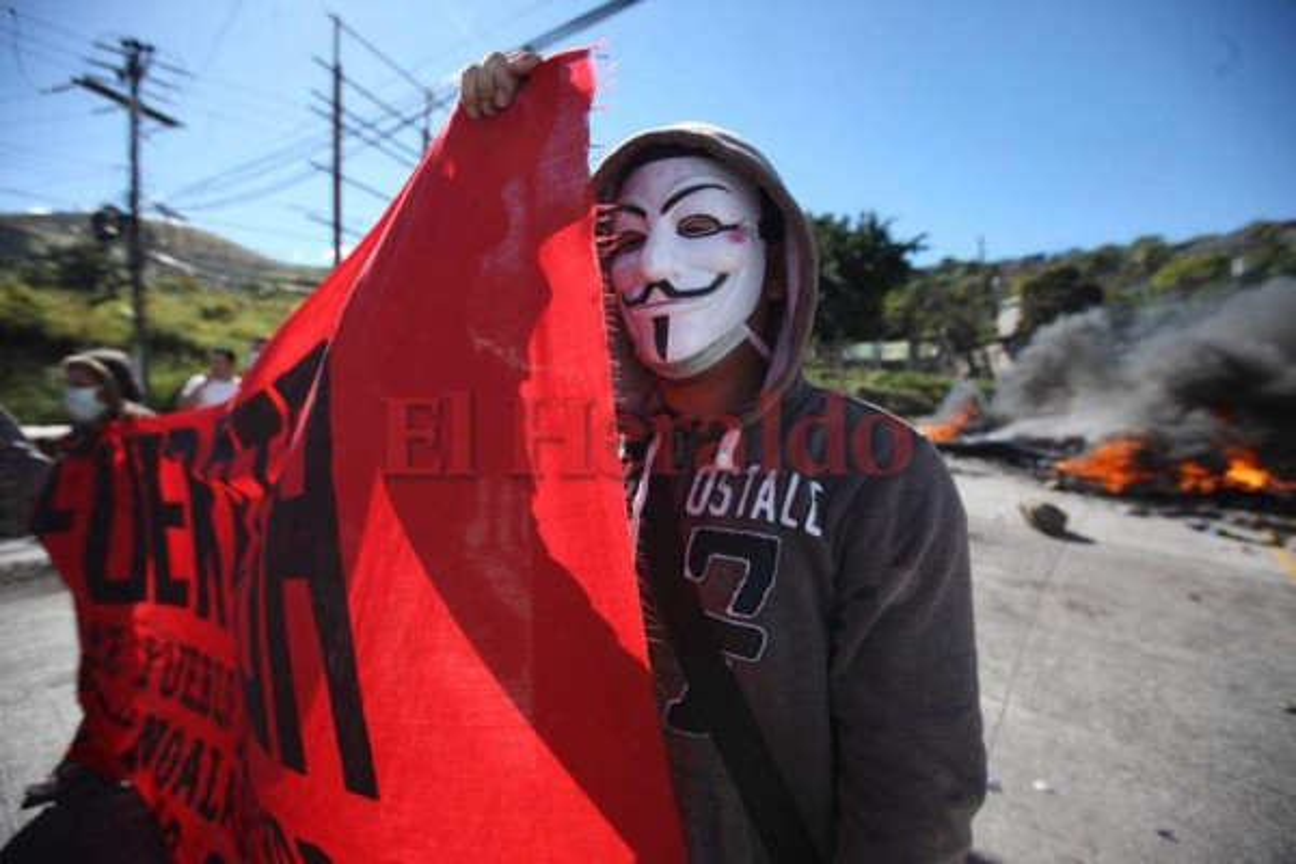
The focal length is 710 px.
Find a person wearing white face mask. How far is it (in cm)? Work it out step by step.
Location: (87, 417)
Endpoints: (48, 802), (104, 348)
Apparent size = √((104 - 48)² + (802 - 348)²) = 457 px
True size ≈ 130.0 cm
Depth = focal length × true size / apparent size = 710 × 130.0 / 457 = 202.0 cm
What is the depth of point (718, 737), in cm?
104.6
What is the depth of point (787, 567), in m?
1.08
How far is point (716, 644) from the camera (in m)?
1.08
